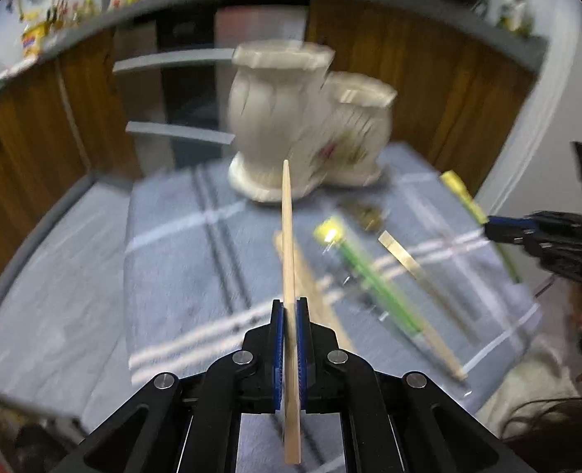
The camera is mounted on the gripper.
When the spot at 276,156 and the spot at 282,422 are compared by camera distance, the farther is the spot at 276,156.
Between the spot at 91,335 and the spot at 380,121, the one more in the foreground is the spot at 380,121.
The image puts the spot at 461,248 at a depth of 0.25 m.
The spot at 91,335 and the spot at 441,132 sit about 1.08 m from each other.
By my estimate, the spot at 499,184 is 0.36 m from the camera.
